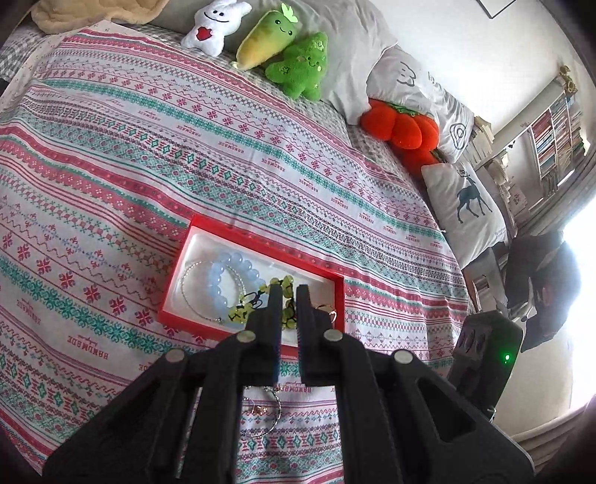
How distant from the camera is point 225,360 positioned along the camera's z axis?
67 millimetres

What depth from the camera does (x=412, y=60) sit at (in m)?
0.658

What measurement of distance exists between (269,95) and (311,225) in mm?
281

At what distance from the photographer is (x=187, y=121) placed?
29.7 centimetres

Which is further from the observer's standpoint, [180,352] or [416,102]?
[416,102]

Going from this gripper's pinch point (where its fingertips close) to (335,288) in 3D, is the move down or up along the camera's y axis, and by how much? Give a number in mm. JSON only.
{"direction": "down", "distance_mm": 28}

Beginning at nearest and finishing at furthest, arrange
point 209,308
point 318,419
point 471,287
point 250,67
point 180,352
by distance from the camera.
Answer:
point 180,352, point 209,308, point 318,419, point 250,67, point 471,287

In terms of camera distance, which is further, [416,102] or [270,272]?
[416,102]

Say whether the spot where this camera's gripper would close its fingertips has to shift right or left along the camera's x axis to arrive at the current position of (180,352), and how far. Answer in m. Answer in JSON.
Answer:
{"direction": "left", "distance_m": 0.038}

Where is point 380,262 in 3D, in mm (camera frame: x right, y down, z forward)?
(177, 53, 411)

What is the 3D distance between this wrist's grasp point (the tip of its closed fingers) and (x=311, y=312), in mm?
34

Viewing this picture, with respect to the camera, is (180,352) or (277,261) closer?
(180,352)

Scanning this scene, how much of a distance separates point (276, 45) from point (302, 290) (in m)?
0.582

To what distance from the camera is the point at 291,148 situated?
37.4 cm

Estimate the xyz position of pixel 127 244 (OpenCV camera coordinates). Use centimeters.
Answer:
(-15.7, 1.0, 18.5)

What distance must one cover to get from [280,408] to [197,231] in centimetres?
20.3

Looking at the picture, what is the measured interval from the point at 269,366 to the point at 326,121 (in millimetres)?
611

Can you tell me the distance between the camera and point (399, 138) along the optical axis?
680 millimetres

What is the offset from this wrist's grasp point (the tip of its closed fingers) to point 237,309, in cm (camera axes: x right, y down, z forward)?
(-3.9, 2.3, 3.7)

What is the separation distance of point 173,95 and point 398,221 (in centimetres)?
51.2

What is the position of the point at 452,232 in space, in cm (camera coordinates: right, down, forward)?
(56.8, -0.6, 64.7)

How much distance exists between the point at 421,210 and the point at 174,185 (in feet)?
1.668

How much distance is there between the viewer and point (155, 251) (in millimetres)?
205

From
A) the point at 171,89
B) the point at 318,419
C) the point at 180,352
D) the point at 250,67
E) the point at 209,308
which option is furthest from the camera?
the point at 250,67

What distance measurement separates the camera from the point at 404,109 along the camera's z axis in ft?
2.282

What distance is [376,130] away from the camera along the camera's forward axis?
0.705 meters

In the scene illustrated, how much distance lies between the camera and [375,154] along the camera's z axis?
652 mm
